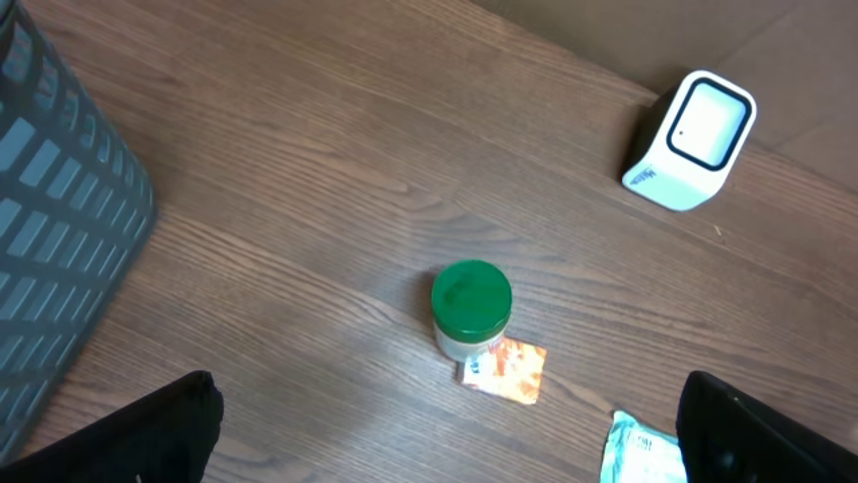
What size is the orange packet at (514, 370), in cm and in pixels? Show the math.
Real size: about 7.0 cm
Edge pixels: (469, 358), (540, 377)
Apparent size = sqrt((540 - 469)^2 + (377 - 358)^2) = 73 px
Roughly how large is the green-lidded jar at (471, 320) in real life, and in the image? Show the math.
Real size: about 7.9 cm
Edge pixels: (471, 260), (471, 354)
Apparent size = 354 - 260 = 94 px
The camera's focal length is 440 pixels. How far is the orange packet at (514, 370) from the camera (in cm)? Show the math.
Depth = focal length * real size / apparent size = 440 * 7.0 / 73 = 42.2 cm
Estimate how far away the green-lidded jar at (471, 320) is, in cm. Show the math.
Depth = focal length * real size / apparent size = 440 * 7.9 / 94 = 37.0 cm
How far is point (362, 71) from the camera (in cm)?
48.3
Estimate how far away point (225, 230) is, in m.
0.418
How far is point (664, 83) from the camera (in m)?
0.534
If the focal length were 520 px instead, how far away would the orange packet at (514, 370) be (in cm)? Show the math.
Depth = focal length * real size / apparent size = 520 * 7.0 / 73 = 49.9 cm
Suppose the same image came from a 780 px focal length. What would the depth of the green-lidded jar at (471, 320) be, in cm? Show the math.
Depth = focal length * real size / apparent size = 780 * 7.9 / 94 = 65.6 cm
